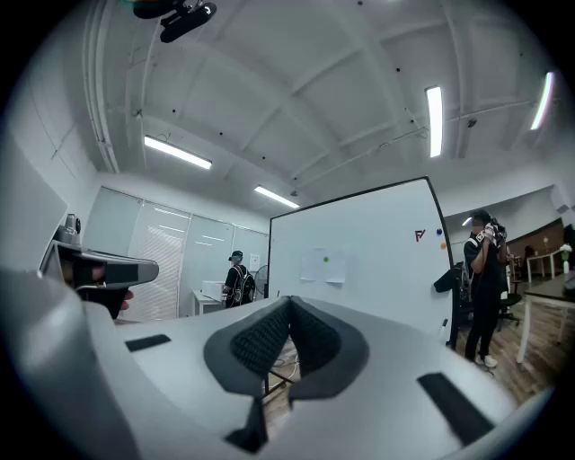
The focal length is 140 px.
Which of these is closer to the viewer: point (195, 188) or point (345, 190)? Point (195, 188)
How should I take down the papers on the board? Hold the papers and gently remove the magnet.
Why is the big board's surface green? The big board's surface is white, not green.
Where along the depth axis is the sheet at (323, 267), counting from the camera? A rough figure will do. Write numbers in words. Eighty-four centimetres
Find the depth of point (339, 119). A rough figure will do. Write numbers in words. Two hundred seventeen centimetres
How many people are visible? Two people.
